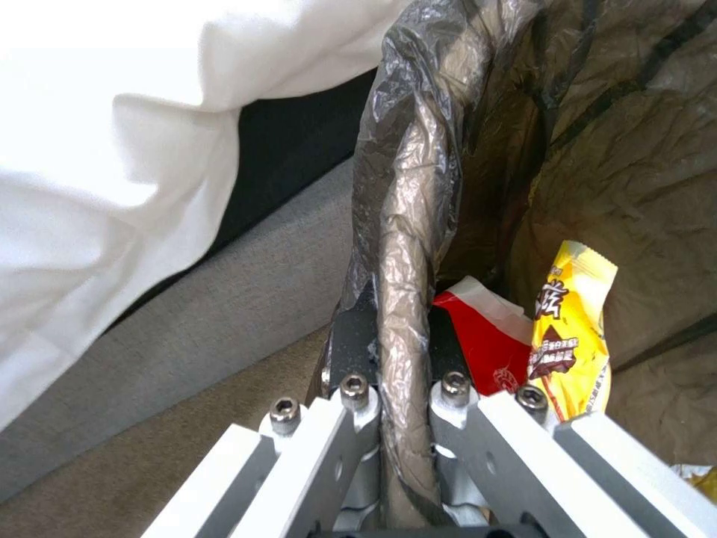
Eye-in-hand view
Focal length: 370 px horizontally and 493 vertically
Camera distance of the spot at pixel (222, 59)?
Approx. 225 millimetres
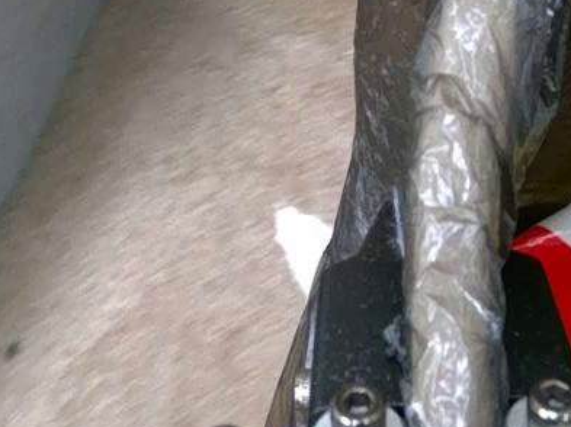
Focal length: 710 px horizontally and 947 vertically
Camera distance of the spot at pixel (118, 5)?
Approx. 791 millimetres
